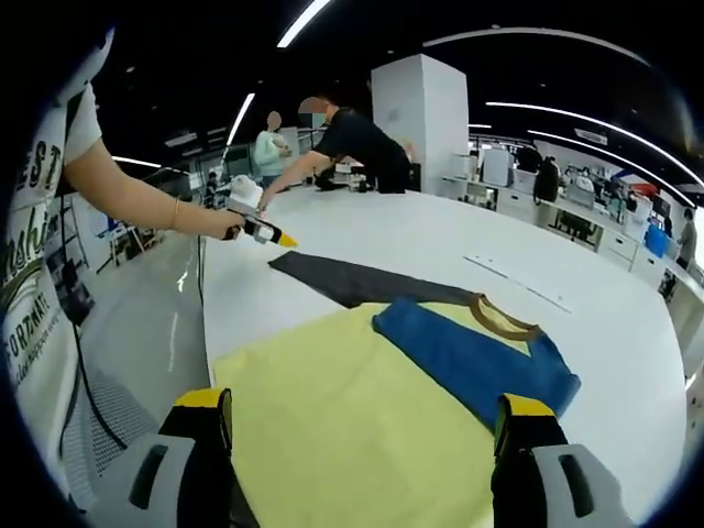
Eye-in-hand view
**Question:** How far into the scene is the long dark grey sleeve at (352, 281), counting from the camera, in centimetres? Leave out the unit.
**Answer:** 46

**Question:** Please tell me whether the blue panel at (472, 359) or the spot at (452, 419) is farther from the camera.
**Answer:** blue panel at (472, 359)

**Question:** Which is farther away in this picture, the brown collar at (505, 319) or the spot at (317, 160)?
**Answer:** spot at (317, 160)

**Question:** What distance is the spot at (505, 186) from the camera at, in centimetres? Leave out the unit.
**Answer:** 192

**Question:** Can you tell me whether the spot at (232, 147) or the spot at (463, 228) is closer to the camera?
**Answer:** spot at (463, 228)

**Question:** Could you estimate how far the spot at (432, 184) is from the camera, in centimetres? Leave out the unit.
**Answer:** 265

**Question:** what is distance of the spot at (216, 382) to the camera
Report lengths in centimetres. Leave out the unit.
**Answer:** 25

